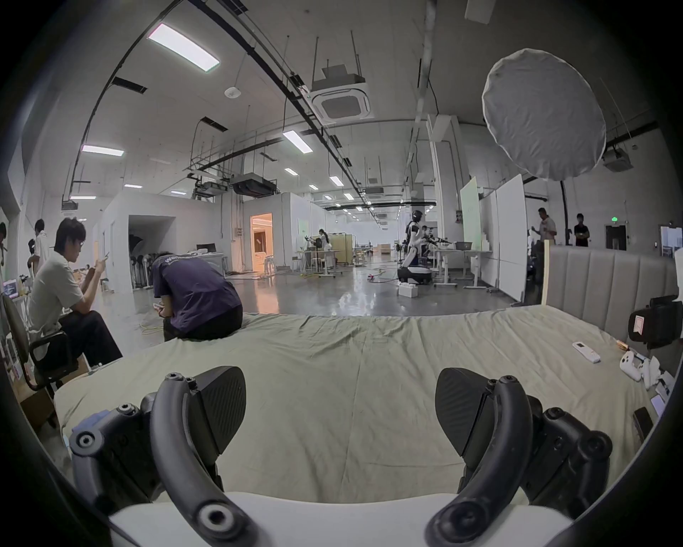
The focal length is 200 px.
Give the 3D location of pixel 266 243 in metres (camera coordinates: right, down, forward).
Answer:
(-2.801, -1.165, 7.226)

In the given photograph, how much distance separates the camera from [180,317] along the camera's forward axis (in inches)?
28.54

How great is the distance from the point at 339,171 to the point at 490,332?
749.9cm

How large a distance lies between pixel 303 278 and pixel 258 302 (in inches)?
89.38

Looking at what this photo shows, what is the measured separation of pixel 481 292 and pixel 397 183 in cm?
568.9

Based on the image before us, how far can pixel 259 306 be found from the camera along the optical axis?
3210 mm

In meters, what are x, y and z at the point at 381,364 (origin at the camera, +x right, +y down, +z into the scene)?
(0.117, 0.268, 0.557)

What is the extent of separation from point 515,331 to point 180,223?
25.112ft

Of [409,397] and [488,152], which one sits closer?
[409,397]

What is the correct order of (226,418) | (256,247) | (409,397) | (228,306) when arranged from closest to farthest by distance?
1. (226,418)
2. (409,397)
3. (228,306)
4. (256,247)

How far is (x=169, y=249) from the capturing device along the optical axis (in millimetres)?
4919

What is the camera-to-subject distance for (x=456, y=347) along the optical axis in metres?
0.598

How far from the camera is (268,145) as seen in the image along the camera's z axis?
13.907ft

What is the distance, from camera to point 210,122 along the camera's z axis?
3.890 metres

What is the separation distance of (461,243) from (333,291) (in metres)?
2.689

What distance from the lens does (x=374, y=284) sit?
14.271 feet

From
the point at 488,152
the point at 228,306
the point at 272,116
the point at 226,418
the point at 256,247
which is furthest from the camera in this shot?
the point at 256,247

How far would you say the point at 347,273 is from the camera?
580.5 centimetres

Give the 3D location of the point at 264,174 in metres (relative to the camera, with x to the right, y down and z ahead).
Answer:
(-2.851, -3.688, 6.576)

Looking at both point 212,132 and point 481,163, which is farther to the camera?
point 481,163

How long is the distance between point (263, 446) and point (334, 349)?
428 mm

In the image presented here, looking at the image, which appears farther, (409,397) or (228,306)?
(228,306)

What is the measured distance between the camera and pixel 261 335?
0.805m
